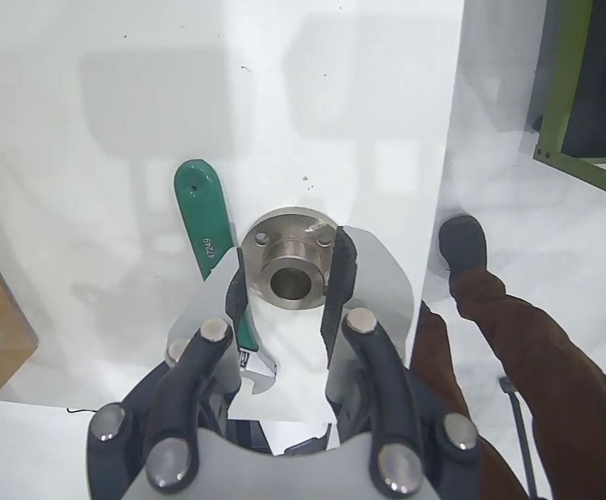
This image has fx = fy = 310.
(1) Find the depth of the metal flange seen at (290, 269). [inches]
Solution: Approximately 5.4in
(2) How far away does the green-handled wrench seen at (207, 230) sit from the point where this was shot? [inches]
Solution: Approximately 5.7in
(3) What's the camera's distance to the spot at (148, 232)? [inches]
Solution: Approximately 6.2in
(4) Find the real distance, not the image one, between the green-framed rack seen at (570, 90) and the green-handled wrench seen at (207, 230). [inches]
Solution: Approximately 27.8in
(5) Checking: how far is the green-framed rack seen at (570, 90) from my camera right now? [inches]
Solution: Approximately 20.8in
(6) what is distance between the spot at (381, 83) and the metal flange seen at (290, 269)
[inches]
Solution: Approximately 3.3in
